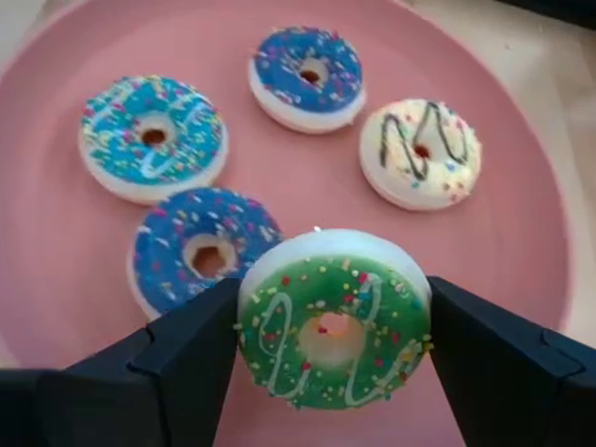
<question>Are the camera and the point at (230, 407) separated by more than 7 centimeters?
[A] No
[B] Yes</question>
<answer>B</answer>
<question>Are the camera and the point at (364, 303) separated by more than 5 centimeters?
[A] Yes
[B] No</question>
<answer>A</answer>
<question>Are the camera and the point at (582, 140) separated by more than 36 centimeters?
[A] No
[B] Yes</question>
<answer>A</answer>
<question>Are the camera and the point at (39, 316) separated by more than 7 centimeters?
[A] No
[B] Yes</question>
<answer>B</answer>
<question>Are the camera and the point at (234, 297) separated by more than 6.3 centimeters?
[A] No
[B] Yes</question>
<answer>B</answer>
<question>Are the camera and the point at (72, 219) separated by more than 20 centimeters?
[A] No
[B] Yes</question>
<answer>A</answer>
